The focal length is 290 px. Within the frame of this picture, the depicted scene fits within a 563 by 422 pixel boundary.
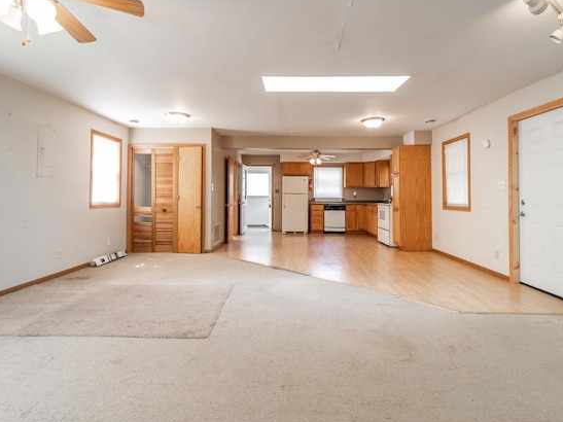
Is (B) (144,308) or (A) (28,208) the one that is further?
(A) (28,208)

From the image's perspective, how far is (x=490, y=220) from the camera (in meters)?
4.10

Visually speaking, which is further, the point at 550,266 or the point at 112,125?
the point at 112,125

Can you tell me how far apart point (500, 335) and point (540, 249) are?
1.78 meters

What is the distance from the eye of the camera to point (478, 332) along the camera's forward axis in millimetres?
2274

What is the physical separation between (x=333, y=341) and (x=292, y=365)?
1.45 feet

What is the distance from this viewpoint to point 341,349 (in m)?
2.00

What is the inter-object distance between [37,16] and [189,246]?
4.37 meters

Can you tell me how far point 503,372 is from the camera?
5.79ft

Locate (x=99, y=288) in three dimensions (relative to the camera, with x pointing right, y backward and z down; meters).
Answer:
(-2.07, -3.30, 0.88)

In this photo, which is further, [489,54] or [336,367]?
[489,54]

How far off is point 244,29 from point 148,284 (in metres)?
2.89

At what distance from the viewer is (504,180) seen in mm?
3807

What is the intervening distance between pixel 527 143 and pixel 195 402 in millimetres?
4303

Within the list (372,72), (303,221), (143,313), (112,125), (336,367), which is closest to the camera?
(336,367)

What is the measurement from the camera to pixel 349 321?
8.08 ft

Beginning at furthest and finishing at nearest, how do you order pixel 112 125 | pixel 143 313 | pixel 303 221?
pixel 303 221 > pixel 112 125 > pixel 143 313

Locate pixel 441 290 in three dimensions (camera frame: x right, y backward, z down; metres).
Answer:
(1.77, -3.32, 0.89)

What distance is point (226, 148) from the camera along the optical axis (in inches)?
256

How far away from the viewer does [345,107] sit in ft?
13.8

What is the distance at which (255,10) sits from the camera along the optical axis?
6.74 feet

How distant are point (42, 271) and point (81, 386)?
2790mm

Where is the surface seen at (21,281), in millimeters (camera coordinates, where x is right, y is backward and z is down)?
(-2972, -3294, 803)
